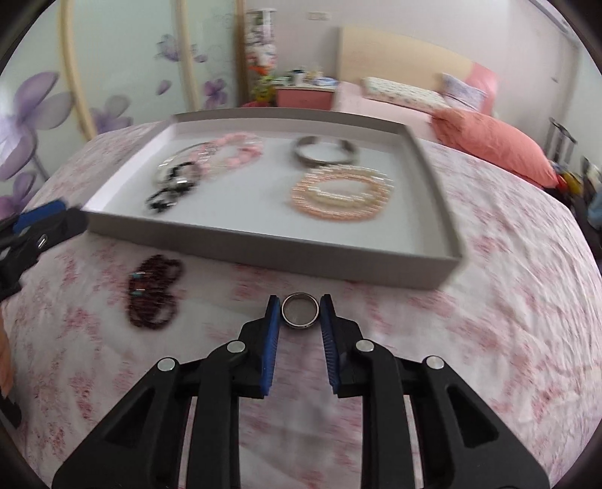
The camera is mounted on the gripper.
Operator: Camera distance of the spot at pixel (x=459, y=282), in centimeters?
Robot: approx. 13.9 centimeters
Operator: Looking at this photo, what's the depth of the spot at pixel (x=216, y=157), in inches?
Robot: approx. 8.9 inches
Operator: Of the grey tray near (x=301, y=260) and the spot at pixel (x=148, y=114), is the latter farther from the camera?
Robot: yes
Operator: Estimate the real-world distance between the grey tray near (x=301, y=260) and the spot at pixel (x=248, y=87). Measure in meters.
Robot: approx. 2.259 meters
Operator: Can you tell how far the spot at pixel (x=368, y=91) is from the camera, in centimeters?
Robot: approx. 131.5 centimeters
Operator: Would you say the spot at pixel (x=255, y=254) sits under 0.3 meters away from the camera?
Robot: yes
